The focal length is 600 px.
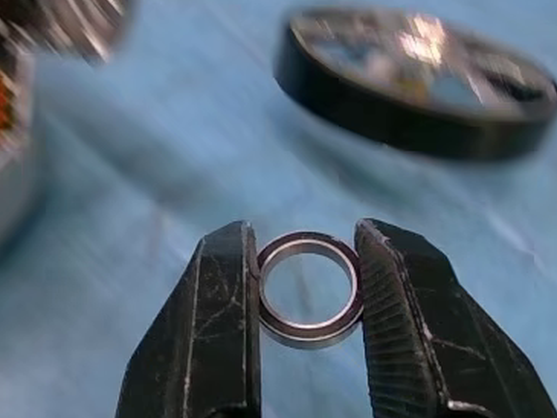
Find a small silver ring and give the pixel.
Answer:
[310,290]

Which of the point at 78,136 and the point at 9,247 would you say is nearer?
the point at 9,247

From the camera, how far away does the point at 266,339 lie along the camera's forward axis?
5.42 inches

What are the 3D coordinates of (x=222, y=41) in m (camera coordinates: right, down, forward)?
(-0.020, -0.058, 0.204)

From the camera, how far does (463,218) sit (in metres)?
0.171

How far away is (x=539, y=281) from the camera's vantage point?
0.161m

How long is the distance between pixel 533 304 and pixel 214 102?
0.106 m

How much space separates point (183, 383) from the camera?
0.064m

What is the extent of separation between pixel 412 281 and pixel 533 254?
10.2cm

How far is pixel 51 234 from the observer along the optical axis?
148 mm

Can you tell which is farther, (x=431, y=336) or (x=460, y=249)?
(x=460, y=249)

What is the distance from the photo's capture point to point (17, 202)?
0.142 metres

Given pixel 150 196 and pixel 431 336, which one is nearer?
pixel 431 336

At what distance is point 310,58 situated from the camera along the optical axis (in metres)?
0.151

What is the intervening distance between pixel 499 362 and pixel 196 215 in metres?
0.102

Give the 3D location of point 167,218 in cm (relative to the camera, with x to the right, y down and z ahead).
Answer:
(-2.9, 0.3, 15.7)

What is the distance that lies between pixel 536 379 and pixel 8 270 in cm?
11.8

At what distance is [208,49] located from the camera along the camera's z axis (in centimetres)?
20.1
